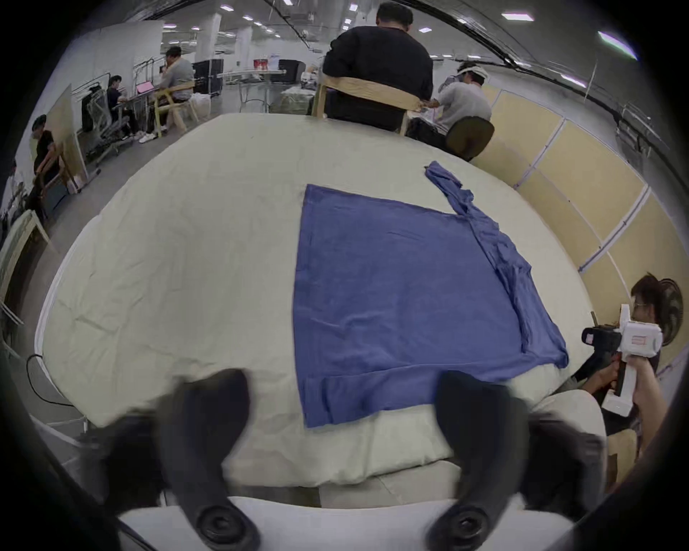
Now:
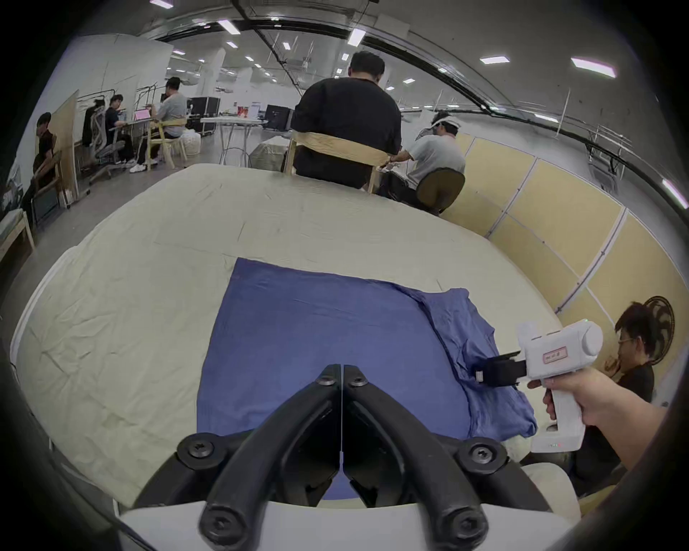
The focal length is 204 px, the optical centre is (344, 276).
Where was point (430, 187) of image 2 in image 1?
[460, 134]
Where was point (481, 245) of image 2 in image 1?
[511, 194]
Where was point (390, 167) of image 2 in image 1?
[421, 113]
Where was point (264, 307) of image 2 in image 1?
[344, 226]
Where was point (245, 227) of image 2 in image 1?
[301, 161]
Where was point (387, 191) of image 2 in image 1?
[416, 136]
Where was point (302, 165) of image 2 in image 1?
[334, 109]
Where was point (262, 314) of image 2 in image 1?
[343, 232]
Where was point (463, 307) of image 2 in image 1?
[506, 243]
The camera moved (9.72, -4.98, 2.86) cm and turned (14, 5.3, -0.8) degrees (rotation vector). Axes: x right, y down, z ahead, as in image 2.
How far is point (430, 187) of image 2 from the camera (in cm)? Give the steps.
Match in image 1: (460, 134)
Lens distortion: too large to triangulate
Estimated depth ≈ 136.5 cm
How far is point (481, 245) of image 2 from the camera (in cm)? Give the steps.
Match in image 1: (511, 194)
Lens distortion: too large to triangulate
Estimated depth ≈ 105.0 cm
